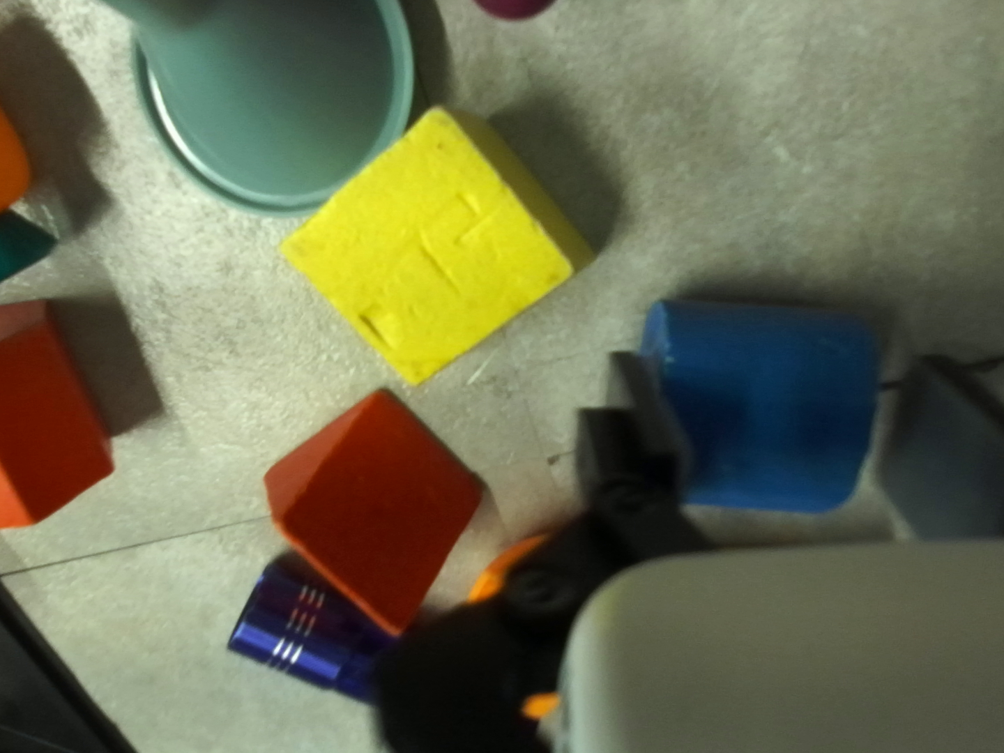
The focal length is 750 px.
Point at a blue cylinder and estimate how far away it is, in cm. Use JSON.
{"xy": [763, 367], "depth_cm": 14.1}
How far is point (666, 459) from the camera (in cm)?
11.9
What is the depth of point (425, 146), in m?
0.125
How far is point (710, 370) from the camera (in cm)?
14.1
